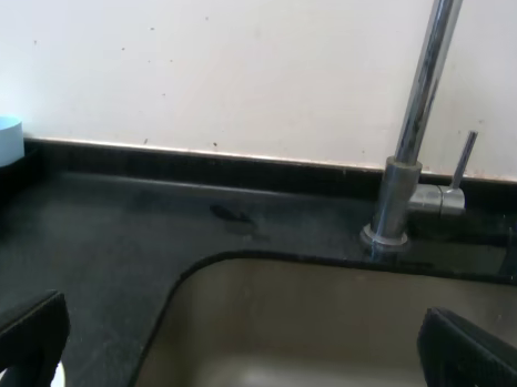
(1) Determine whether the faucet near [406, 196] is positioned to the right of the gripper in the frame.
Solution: Yes.
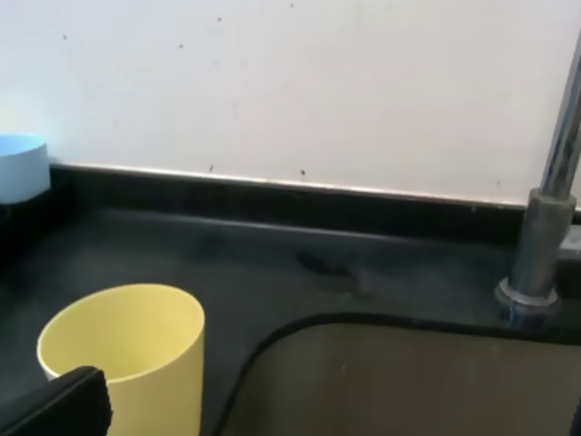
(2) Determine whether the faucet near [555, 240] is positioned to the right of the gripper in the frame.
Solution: Yes.
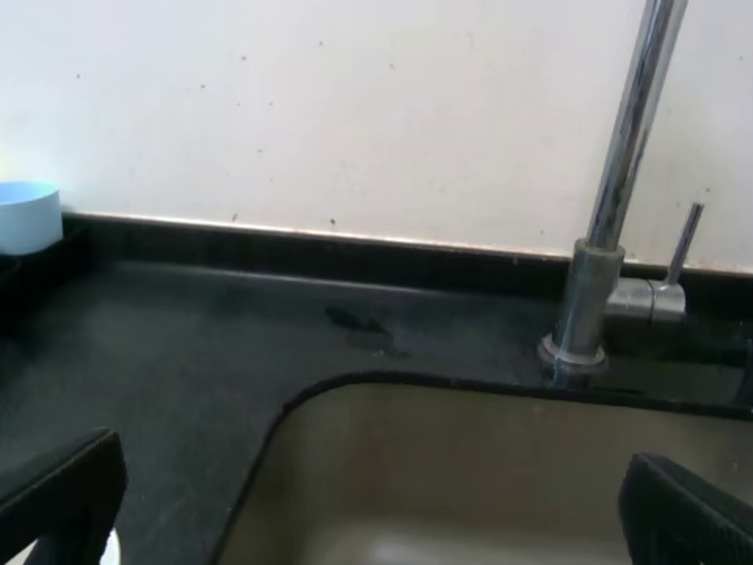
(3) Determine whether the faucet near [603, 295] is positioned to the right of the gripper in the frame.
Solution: Yes.
